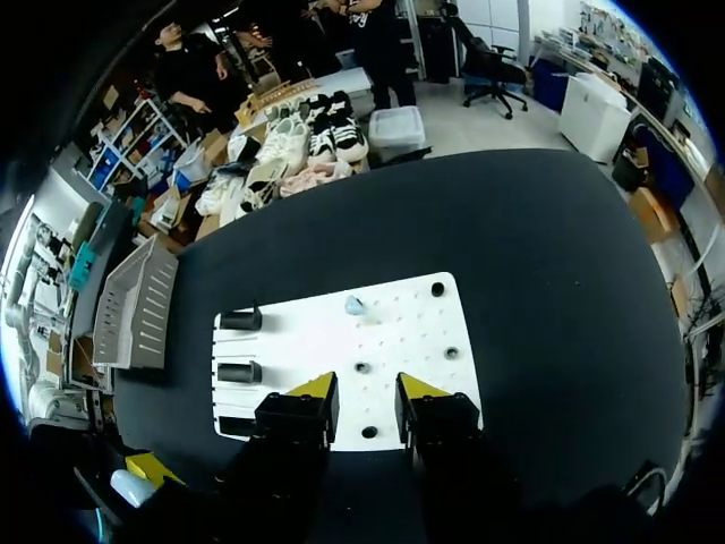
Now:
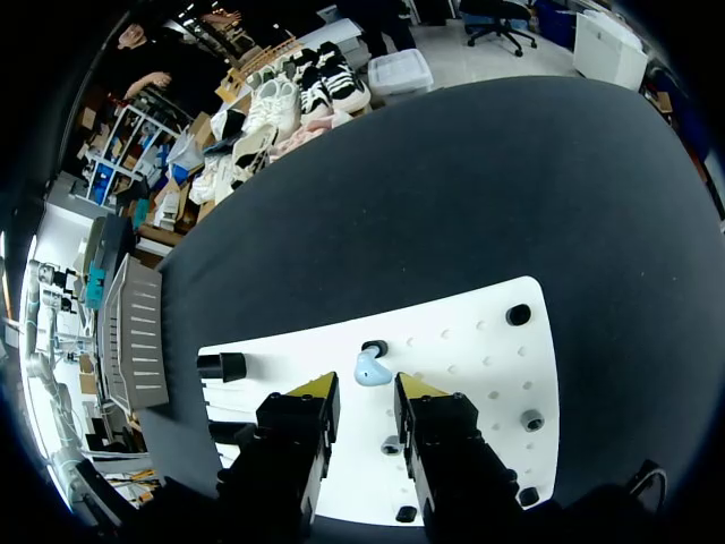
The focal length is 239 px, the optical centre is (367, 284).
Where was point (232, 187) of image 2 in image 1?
[241, 206]
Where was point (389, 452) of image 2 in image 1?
[359, 369]
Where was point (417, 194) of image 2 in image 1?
[388, 227]
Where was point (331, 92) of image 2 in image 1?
[337, 141]
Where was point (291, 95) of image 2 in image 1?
[303, 136]
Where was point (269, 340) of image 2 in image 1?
[283, 304]
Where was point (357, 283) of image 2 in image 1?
[347, 273]
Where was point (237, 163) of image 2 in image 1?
[250, 187]
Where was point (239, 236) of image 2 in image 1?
[265, 239]
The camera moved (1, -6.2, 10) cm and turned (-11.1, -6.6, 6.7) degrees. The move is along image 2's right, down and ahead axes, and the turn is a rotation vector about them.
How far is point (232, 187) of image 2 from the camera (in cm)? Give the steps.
Match in image 1: (241, 206)
Lens distortion: too large to triangulate
Depth ≈ 53.4 cm
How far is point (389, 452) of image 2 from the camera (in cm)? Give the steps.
Match in image 1: (359, 369)
Lens distortion: too large to triangulate
Depth ≈ 11.1 cm
